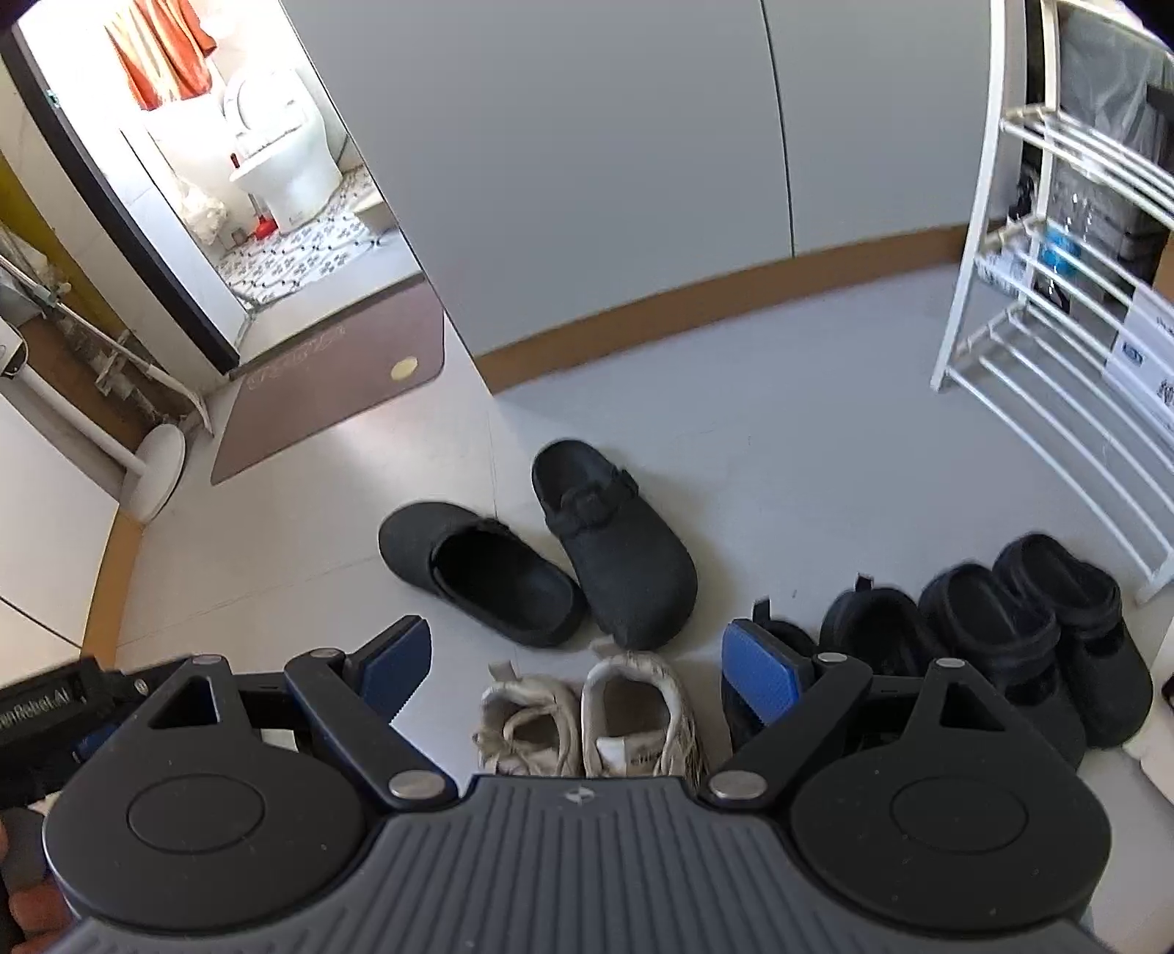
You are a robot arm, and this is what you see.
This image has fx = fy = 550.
Q1. Teleop here, how wide is the dark slipper at column 467, row 558 so I can set the jaws (inches)?
A1. 4 inches

Q2. What's the distance between the dark slipper at column 467, row 558 and the brown doormat at column 385, row 346 (inches)?
A2. 24 inches

